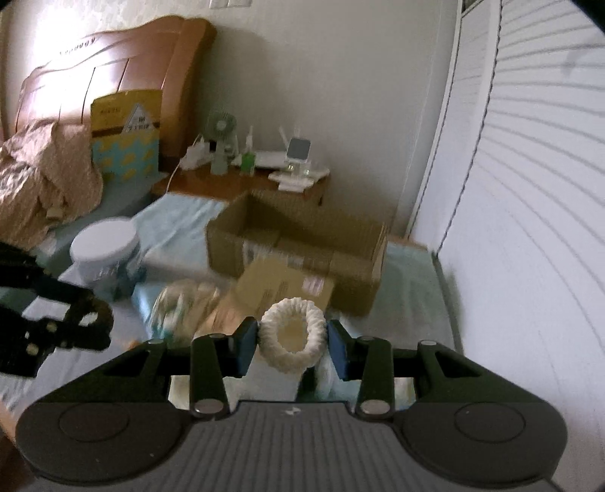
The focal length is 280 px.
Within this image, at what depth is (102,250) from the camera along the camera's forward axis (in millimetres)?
280

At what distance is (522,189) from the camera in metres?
0.24

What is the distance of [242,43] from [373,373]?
1117mm

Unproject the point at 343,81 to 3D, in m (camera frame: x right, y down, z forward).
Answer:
(0.173, -0.609, 0.806)

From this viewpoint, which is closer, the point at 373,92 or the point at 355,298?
the point at 355,298

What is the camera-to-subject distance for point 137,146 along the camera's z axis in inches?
30.34

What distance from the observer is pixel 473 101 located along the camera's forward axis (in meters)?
0.47

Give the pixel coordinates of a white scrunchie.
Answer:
(293, 335)

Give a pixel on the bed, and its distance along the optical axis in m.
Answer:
(412, 299), 0.369 m

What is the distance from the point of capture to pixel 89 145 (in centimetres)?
66.5

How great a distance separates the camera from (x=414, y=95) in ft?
2.50

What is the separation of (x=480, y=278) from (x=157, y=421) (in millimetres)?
391

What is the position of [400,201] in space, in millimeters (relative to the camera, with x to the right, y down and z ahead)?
(396, -219, 971)

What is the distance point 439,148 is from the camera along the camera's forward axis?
74.0cm

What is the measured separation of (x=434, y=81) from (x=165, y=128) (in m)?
0.92

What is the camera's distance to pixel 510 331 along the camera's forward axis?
220 millimetres

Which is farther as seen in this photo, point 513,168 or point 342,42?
point 342,42

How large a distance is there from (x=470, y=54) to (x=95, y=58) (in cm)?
149.1

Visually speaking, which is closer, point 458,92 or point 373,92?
point 458,92
